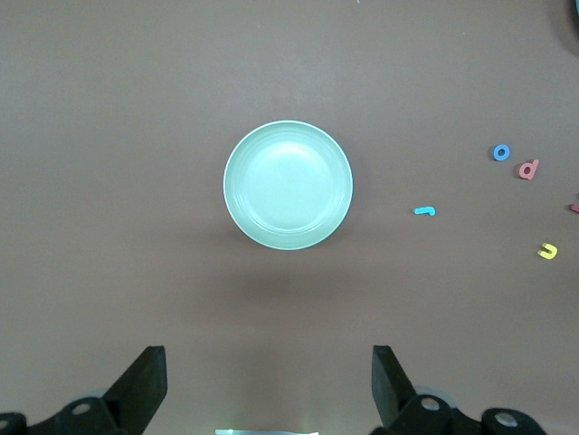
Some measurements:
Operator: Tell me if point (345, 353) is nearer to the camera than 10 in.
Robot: no
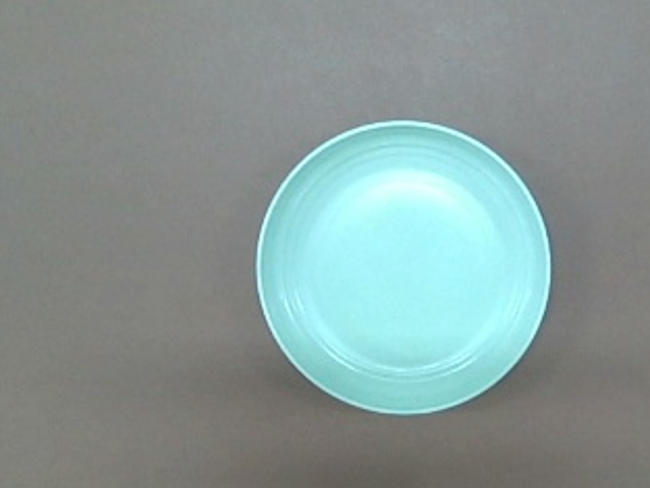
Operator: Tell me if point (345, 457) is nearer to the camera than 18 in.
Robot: no
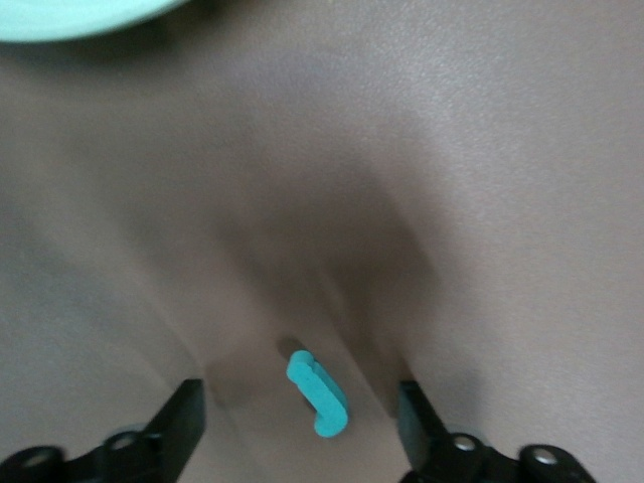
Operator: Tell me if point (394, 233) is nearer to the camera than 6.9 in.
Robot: yes
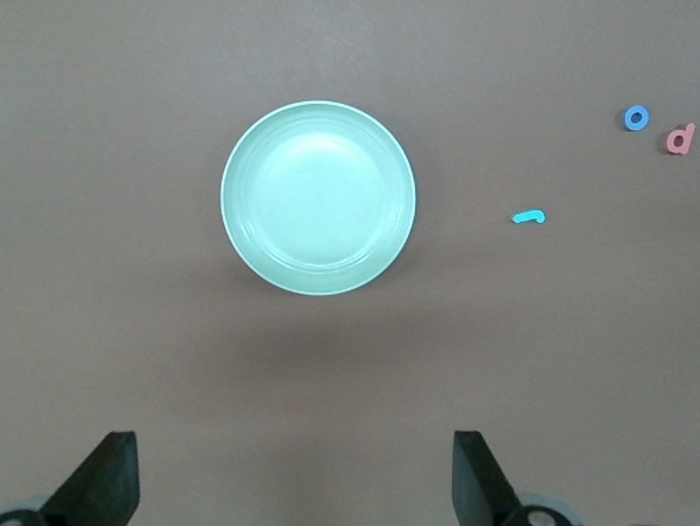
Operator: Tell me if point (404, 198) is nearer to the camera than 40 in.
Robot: yes
